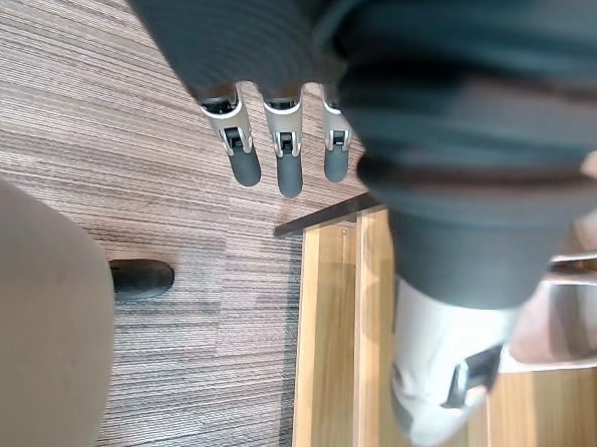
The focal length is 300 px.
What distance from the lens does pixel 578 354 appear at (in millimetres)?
256

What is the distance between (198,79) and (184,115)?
1.921 feet

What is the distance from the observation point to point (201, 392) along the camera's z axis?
53.6 centimetres

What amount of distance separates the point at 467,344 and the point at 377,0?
2.51 inches

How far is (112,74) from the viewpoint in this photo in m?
0.548

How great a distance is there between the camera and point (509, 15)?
3.4cm

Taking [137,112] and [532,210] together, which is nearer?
[532,210]

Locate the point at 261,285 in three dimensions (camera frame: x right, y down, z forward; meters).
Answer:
(-0.076, 0.126, 0.616)

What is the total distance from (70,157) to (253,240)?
0.331 m

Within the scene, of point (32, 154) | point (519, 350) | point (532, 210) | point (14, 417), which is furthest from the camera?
point (32, 154)

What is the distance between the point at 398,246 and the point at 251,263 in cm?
57.1

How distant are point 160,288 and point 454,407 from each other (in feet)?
1.643

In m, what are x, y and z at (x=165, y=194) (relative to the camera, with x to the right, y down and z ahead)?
(-0.241, -0.052, 0.557)

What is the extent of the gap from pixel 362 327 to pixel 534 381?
0.181m

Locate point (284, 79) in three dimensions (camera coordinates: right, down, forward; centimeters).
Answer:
(-0.3, -3.2, 6.9)

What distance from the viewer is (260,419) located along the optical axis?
577 millimetres

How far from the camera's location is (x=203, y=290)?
0.563 meters

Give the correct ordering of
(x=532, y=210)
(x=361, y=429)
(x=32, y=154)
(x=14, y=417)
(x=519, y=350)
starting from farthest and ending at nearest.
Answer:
(x=32, y=154) > (x=361, y=429) > (x=519, y=350) > (x=14, y=417) > (x=532, y=210)

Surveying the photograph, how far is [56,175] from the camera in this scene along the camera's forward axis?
0.491 meters

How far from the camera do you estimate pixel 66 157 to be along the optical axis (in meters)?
0.500

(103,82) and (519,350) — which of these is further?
(103,82)

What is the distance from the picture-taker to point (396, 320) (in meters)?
0.071

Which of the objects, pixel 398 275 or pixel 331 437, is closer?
pixel 398 275
